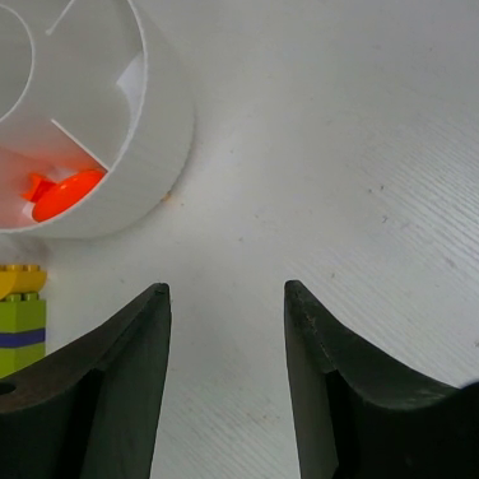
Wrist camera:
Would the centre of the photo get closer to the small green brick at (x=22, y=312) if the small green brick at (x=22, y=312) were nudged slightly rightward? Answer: yes
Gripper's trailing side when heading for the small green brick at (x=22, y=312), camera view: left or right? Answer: right
